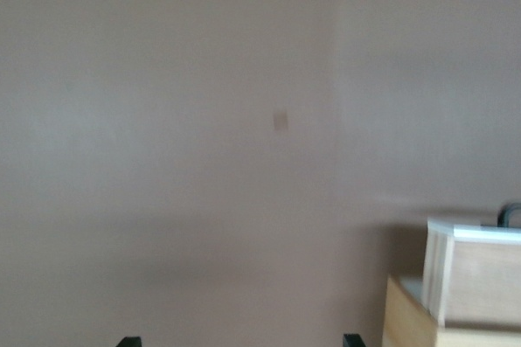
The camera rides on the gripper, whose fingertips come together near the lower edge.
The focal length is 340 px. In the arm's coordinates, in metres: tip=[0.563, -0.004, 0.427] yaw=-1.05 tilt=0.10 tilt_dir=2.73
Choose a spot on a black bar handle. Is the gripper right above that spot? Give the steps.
Black bar handle: at (504, 213)
Going straight down, the gripper lands at: (279, 212)
Offset right in the image ≈ 0.295 m
Offset up in the image ≈ 0.018 m
Image right, in the arm's axes = (cos(yaw), sin(yaw)) = (cos(-1.05), sin(-1.05)) = (0.498, -0.867)
Image up, in the arm's axes = (-sin(yaw), cos(yaw)) = (0.867, 0.498)
Move = offset right × image right + offset up × image up = 0.295 × (0.498, -0.867) + 0.018 × (0.867, 0.498) = (0.163, -0.247) m
Goal = tip + move = (0.563, -0.004) + (0.163, -0.247) = (0.726, -0.251) m
Distance to move = √(0.163² + (-0.247)²) = 0.296 m
Lined up (within 0.02 m)? 0.296 ≥ 0.02, so no
